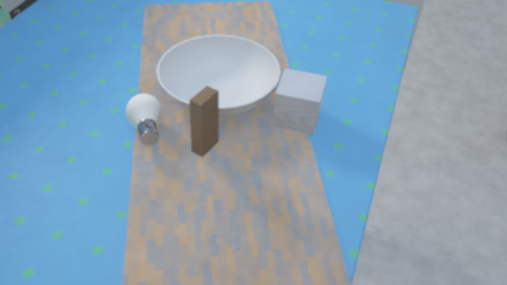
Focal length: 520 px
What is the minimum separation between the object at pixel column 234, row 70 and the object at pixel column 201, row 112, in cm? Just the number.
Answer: 0.8
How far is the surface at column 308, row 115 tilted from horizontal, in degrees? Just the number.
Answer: 90
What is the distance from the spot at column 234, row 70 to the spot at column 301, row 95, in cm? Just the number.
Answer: 16.2
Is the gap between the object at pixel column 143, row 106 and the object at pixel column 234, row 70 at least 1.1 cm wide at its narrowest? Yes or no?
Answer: yes
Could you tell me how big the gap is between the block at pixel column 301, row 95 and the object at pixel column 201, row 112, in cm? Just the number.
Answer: 8.3
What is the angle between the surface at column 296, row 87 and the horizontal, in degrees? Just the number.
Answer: 0
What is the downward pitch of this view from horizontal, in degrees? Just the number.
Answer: 44
